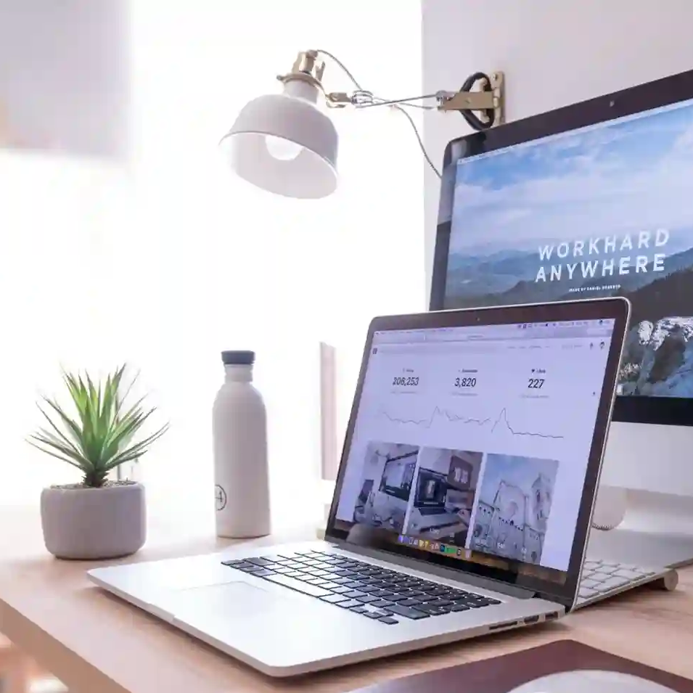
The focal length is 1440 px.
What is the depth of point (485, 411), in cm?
118.5
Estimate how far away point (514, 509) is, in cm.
112.6
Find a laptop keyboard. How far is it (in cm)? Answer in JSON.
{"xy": [360, 585], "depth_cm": 112.2}
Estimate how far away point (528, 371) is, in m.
1.166
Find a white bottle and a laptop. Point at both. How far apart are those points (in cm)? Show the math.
White bottle: at (240, 450), depth ~ 139.4 cm
Laptop: at (427, 501), depth ~ 120.9 cm
Offset across the image ~ 18.3 cm
Depth offset = 139.4 - 120.9 = 18.5 cm
Straight-line distance = sqrt(offset across the image**2 + depth offset**2) = sqrt(18.3**2 + 18.5**2) = 26.0 cm
